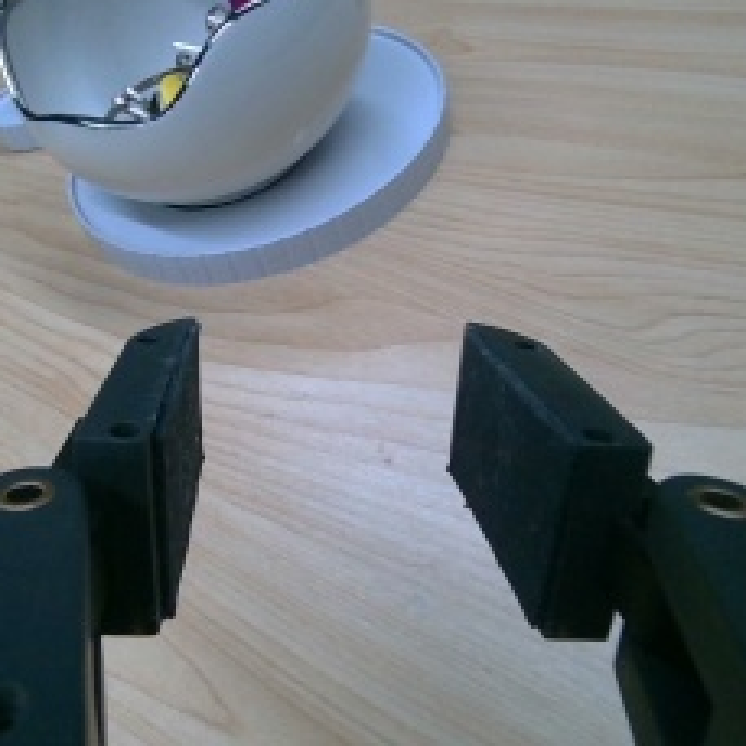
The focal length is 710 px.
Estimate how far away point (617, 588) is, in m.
0.077
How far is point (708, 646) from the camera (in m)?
0.057
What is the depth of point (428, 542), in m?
0.185
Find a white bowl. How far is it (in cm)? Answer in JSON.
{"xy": [102, 24], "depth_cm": 30.2}
